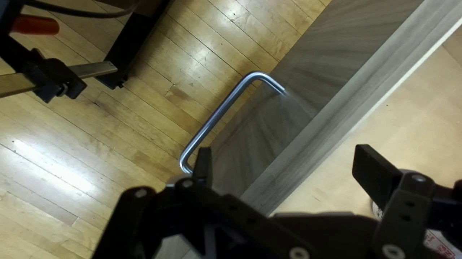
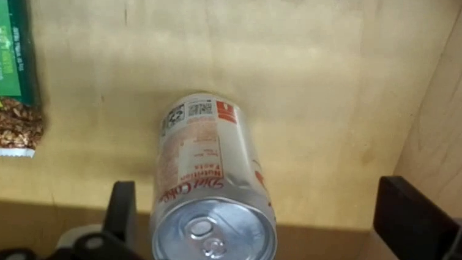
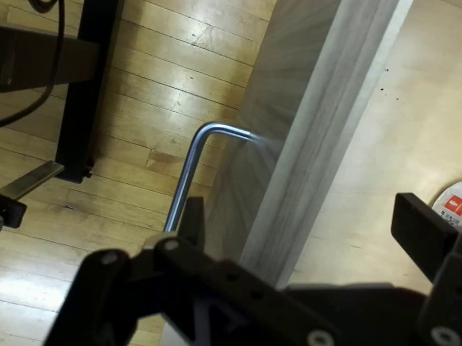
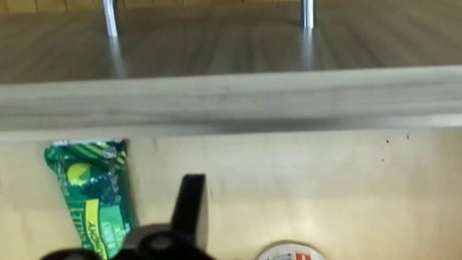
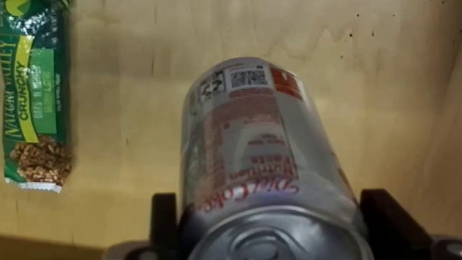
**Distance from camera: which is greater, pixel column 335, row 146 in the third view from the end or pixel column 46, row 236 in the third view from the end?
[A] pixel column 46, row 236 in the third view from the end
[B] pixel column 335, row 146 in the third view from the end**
A

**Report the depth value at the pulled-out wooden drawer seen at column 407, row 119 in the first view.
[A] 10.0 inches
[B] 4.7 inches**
A

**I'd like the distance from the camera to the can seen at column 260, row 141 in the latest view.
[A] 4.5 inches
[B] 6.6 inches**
B

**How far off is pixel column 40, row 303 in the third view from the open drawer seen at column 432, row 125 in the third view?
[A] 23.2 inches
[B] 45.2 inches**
B

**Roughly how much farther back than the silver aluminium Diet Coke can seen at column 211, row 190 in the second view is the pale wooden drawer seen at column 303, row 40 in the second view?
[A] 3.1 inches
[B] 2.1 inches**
A

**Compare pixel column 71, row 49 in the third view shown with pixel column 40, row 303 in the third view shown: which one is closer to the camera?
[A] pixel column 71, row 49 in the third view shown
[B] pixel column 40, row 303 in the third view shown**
A

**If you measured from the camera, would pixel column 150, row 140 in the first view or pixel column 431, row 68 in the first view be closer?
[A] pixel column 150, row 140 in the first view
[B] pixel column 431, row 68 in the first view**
B

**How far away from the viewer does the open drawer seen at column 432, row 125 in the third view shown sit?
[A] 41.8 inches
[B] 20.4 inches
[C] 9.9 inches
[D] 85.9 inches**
C

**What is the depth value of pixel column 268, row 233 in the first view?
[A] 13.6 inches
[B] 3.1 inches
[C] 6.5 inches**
B

